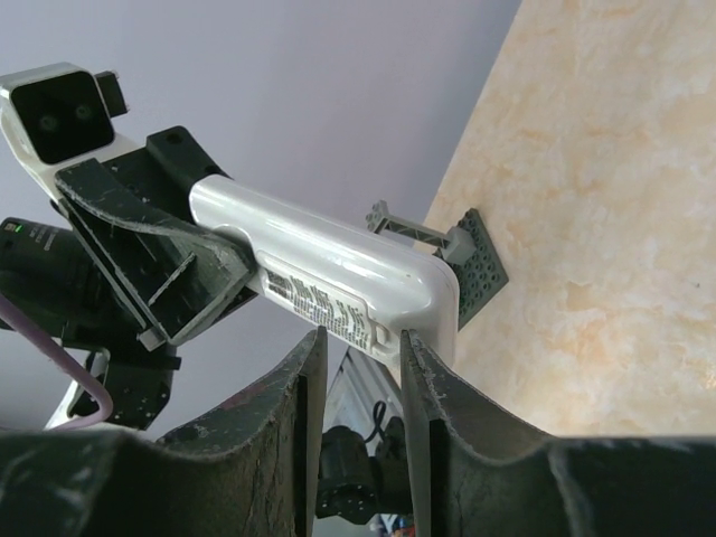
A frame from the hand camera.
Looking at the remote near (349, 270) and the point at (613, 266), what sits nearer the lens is the remote near (349, 270).
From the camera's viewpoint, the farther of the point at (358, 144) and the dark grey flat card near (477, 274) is the point at (358, 144).
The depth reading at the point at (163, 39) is 59.6 cm.
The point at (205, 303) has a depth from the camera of 22.0 cm.
